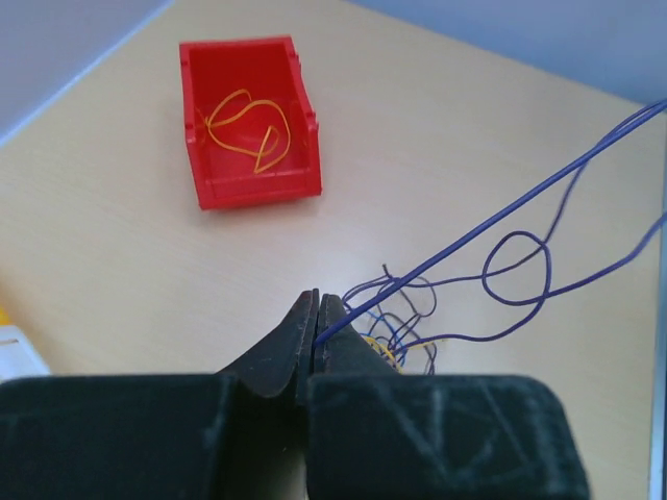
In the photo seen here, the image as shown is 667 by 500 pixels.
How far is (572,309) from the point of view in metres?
0.40

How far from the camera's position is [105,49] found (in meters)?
0.52

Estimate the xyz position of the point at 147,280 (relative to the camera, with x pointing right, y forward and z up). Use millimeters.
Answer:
(-176, 379, -23)

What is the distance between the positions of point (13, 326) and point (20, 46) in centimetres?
30.7

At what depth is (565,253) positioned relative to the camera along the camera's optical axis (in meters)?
0.43

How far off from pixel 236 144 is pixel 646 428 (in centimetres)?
48.8

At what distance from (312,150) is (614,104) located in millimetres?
460

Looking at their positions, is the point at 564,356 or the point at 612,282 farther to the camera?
the point at 612,282

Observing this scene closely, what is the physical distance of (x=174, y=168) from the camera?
0.44 m

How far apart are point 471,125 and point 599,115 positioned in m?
0.19

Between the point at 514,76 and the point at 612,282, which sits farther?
the point at 514,76

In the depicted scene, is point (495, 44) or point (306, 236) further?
point (495, 44)

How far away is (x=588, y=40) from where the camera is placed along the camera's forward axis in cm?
56.3

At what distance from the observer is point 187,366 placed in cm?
34.6

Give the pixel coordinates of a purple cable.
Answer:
(500, 216)

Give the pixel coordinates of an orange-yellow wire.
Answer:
(245,125)

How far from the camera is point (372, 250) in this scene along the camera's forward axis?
0.41 m

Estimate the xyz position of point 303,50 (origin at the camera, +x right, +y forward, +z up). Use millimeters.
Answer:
(-45, 557, 282)

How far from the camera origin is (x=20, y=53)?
0.43 m
